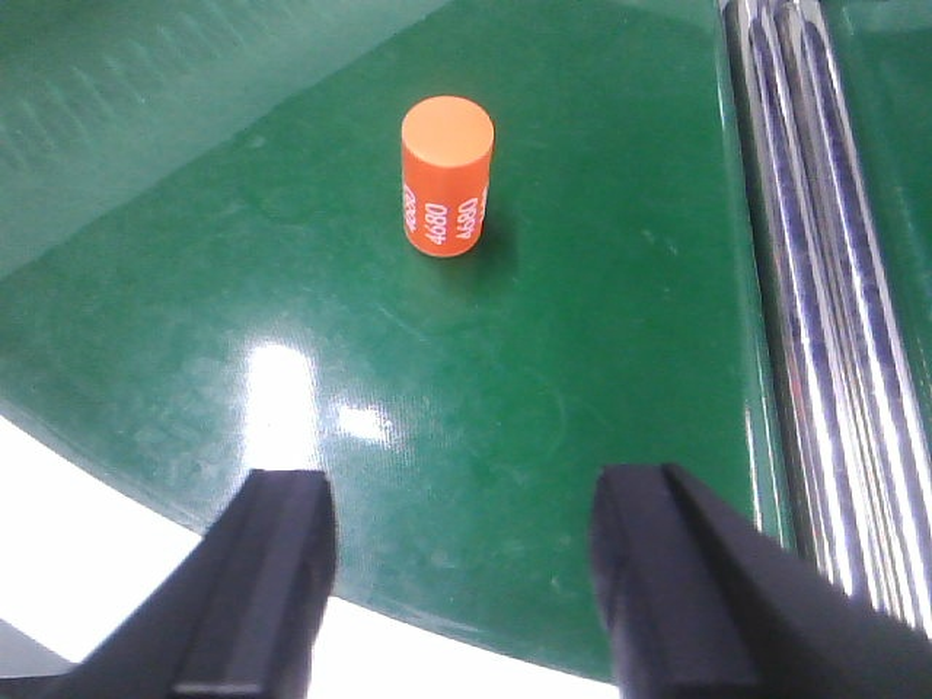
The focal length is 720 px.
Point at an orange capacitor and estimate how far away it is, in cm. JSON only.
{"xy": [444, 175], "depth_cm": 34.3}
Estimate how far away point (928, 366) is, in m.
0.394
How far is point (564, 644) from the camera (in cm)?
31.3
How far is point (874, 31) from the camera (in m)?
0.521
